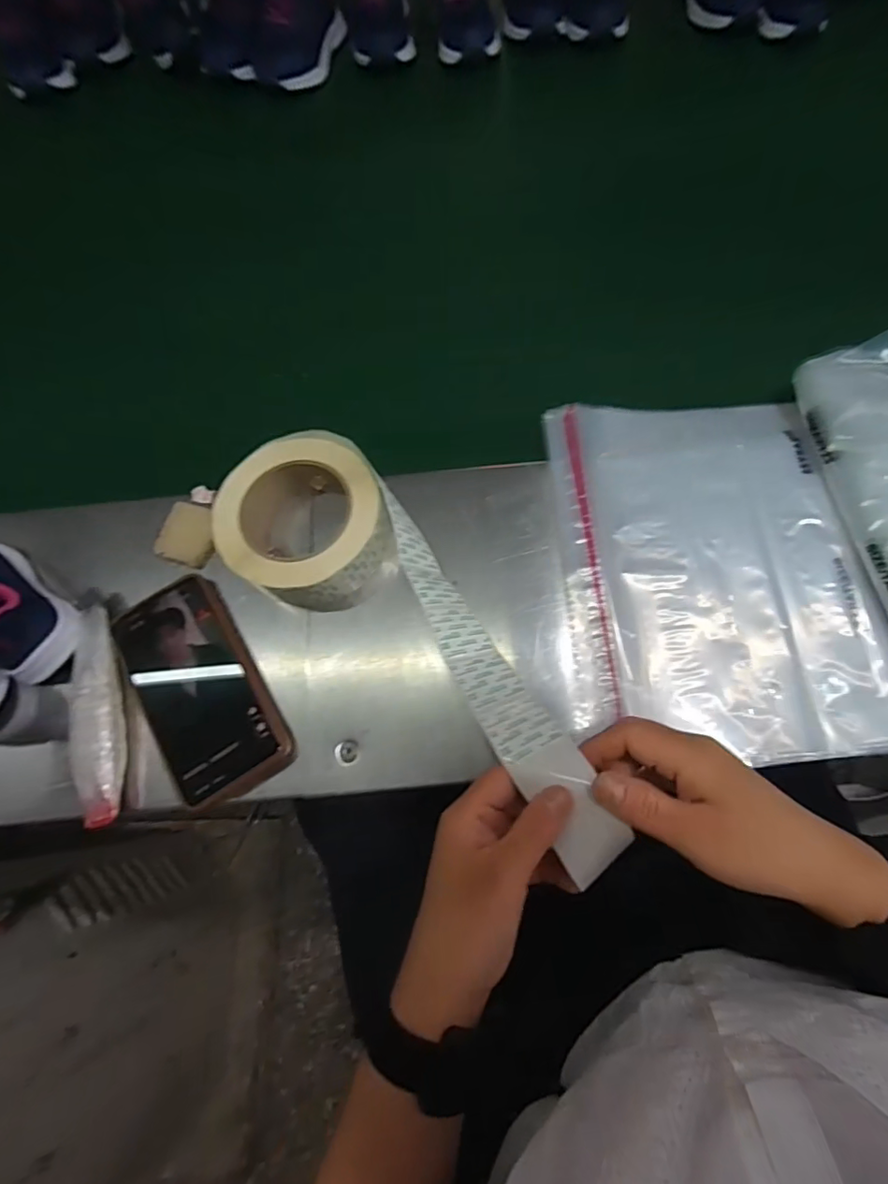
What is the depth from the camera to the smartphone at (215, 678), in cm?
38.9
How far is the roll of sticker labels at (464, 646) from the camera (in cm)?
37.1
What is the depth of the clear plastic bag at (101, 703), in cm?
38.1
